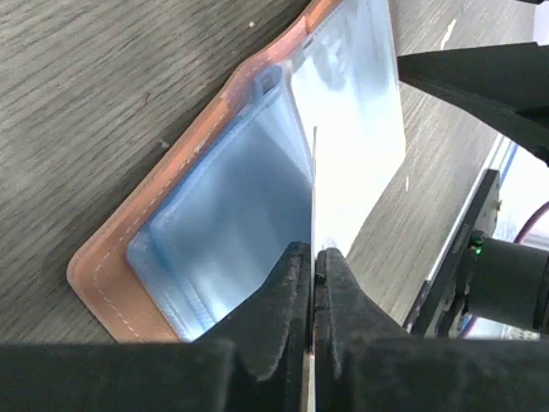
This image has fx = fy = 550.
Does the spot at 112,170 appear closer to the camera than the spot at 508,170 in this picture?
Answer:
yes
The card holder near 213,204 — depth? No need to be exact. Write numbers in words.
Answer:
fourteen centimetres
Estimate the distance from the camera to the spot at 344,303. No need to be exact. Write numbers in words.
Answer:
ten centimetres
